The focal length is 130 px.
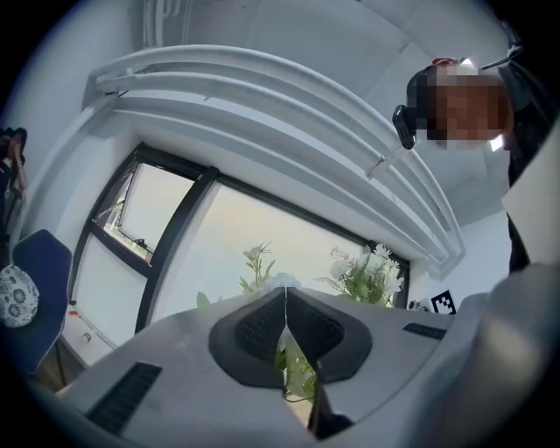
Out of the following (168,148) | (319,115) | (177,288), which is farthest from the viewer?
(168,148)

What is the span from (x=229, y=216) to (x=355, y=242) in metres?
1.205

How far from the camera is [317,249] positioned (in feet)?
3.569

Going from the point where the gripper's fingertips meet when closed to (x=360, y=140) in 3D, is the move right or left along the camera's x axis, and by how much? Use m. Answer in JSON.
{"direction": "right", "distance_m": 0.470}

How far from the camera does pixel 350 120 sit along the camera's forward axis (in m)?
0.575

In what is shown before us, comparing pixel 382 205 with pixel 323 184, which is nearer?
pixel 323 184

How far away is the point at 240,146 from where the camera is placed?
0.771m

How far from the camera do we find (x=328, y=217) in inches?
42.77

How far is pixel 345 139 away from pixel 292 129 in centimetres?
32.8

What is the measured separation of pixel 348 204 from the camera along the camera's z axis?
90.0 cm

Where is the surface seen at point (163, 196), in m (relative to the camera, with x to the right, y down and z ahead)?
(-0.927, -0.210, 0.821)

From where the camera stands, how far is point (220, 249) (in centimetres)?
86.9

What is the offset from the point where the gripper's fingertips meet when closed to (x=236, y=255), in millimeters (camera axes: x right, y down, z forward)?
(-323, 178, 777)

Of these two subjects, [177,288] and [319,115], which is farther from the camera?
[177,288]

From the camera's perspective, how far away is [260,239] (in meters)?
0.974

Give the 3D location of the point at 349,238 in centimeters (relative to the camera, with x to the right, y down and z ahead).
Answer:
(66.3, 15.0, 120.0)

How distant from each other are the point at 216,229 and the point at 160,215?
45.9 cm

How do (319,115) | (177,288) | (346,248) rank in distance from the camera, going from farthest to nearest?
(346,248) → (177,288) → (319,115)

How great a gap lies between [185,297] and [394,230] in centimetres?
177.1

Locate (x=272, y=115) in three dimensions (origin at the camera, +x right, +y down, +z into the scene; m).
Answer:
(-0.052, -0.624, 0.635)

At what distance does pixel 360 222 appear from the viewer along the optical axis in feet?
3.299

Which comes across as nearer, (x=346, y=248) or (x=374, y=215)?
(x=374, y=215)

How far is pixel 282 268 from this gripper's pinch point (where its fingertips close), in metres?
0.888

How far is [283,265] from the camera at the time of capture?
96.3 cm

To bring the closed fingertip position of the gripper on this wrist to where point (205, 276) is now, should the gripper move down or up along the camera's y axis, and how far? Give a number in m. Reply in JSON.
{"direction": "down", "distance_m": 0.304}

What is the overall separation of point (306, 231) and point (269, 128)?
832 mm

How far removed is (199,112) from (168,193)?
0.657 meters
